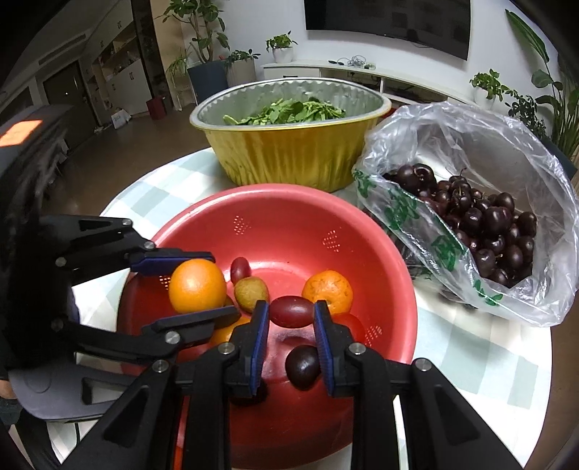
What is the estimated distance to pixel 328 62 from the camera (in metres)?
1.37

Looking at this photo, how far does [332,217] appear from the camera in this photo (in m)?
0.16

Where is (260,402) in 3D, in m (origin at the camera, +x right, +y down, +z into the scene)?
(-0.021, 0.105, 0.125)

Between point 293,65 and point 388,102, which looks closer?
point 388,102

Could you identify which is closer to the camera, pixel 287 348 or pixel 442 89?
pixel 287 348

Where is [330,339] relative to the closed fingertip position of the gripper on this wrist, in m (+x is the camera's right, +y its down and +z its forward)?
(0.016, 0.001, -0.042)

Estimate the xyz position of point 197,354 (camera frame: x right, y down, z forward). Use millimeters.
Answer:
(-73, 82, 150)

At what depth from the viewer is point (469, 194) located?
7.41 inches

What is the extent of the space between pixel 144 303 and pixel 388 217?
8.10 inches

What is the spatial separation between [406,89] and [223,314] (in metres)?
2.04

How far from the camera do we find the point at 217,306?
12.7cm

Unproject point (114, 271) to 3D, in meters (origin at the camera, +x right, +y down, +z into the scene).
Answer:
(-0.115, 0.014, 0.111)

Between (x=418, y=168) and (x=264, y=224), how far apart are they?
18.3 cm

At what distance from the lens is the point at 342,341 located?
0.280ft

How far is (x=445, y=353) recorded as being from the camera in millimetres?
138

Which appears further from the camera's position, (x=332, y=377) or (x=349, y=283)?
(x=349, y=283)

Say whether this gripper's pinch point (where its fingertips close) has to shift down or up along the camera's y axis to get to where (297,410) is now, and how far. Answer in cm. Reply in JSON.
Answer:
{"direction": "down", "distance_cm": 6.7}

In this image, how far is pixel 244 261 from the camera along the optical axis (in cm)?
19.0

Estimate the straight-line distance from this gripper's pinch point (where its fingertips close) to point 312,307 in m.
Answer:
0.01

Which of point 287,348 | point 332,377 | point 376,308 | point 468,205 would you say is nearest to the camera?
point 332,377

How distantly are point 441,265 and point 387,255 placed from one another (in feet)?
0.17

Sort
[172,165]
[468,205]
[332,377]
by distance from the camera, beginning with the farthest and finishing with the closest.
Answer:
[172,165], [468,205], [332,377]

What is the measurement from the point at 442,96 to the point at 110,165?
3010 mm

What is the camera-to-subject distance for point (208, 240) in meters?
0.18

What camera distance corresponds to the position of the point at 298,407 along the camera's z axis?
11.9cm

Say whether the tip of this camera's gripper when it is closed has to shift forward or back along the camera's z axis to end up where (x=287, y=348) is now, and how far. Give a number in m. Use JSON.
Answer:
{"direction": "forward", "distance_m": 0.027}
